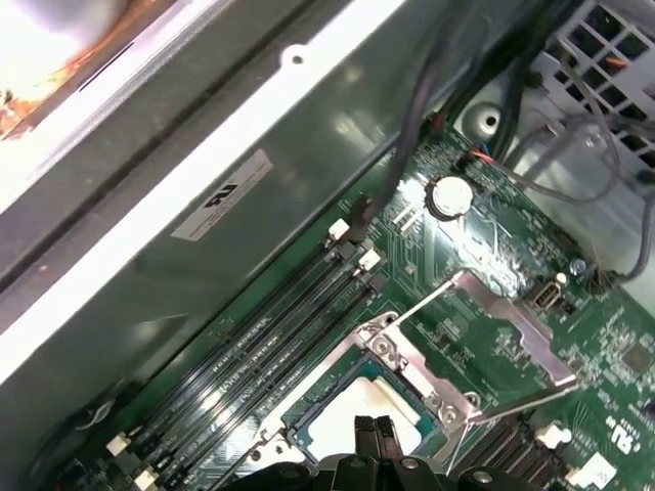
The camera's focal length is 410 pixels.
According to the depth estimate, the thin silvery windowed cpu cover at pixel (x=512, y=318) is 15.2 centimeters from the camera.
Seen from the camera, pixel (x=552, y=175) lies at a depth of 22.5 centimeters.
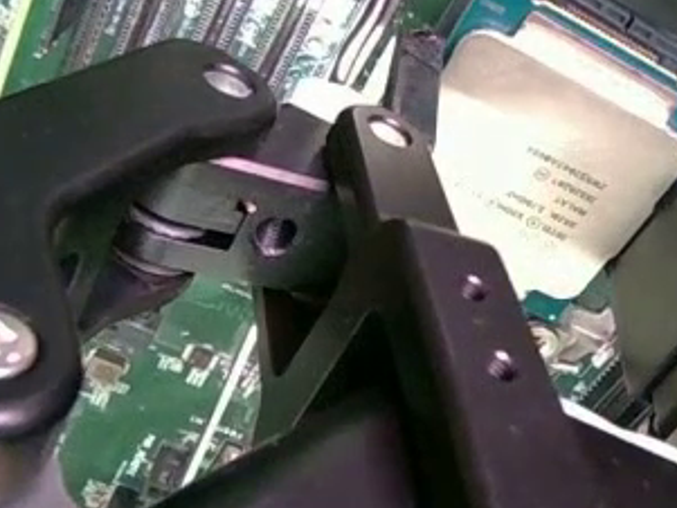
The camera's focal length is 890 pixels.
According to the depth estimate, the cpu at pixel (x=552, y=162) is 14.3 centimeters from the camera.
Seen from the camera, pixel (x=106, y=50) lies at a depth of 15.2 centimeters.
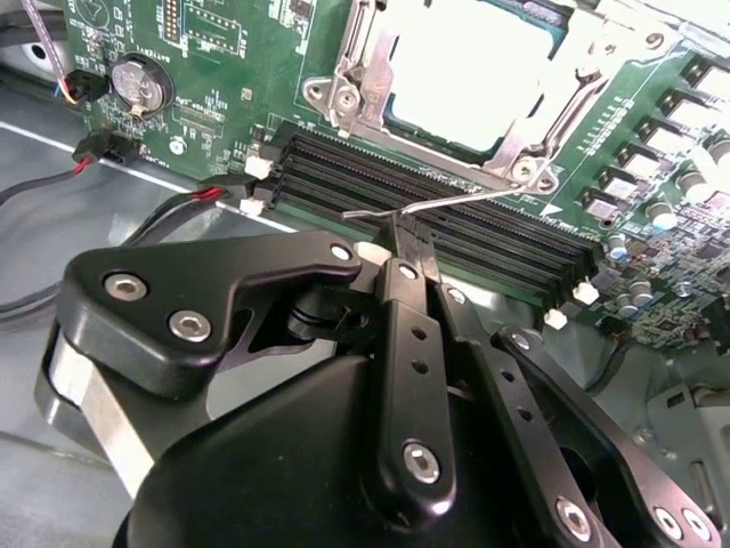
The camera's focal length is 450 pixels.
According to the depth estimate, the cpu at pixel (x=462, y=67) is 14.2 centimeters from the camera.
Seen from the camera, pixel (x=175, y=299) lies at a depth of 7.7 centimeters.
